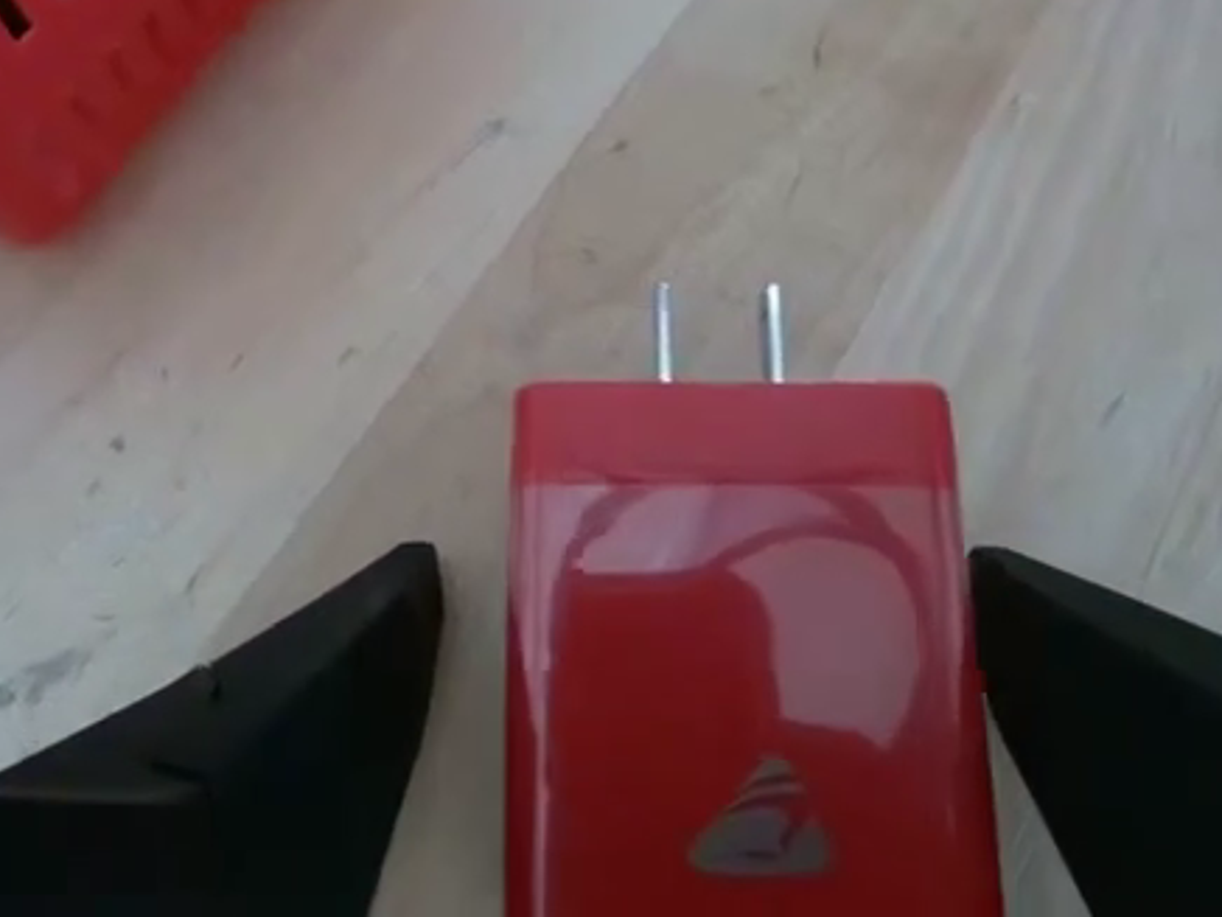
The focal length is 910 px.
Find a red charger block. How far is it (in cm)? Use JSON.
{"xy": [732, 643], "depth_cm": 9.0}
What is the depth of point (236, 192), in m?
0.10
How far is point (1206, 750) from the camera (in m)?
0.07
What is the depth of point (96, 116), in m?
0.10
